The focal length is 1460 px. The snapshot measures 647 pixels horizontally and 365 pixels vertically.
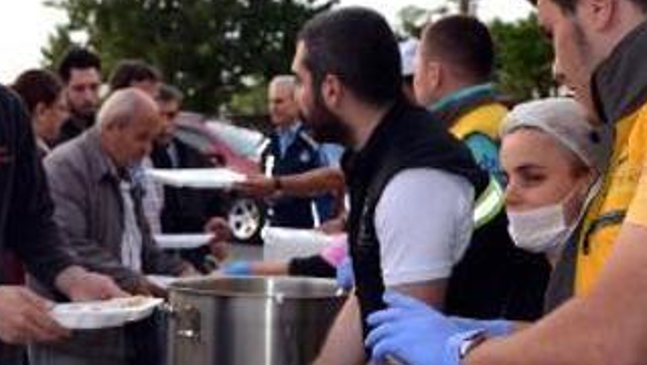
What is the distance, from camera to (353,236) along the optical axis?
3.60 metres

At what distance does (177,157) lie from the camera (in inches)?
384

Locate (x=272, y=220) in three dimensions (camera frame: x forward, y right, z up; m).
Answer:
(9.85, -0.34, -0.25)

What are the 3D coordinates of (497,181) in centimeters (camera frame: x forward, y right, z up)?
(401, 47, 0)

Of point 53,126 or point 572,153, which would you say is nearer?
point 572,153

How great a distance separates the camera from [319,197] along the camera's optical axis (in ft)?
29.6

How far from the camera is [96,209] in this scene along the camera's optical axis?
19.3ft

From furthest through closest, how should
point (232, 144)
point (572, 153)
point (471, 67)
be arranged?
point (232, 144) → point (471, 67) → point (572, 153)

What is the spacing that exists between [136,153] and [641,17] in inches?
148

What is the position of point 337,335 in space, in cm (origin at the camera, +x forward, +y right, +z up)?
(377, 4, -40)

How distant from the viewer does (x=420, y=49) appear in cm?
570

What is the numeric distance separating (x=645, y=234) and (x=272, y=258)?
425 cm

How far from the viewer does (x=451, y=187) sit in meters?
3.37

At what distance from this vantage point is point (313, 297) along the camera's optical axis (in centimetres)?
452

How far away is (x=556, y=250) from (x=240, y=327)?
1492mm

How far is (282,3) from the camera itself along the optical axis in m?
45.6

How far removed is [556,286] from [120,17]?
137 feet

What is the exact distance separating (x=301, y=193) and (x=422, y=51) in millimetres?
2673

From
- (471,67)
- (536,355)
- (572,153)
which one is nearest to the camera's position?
(536,355)

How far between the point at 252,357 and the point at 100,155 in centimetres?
185

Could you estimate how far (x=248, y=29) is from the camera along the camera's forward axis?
147ft

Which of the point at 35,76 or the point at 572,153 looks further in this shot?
the point at 35,76

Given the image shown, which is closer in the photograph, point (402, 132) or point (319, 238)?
point (402, 132)
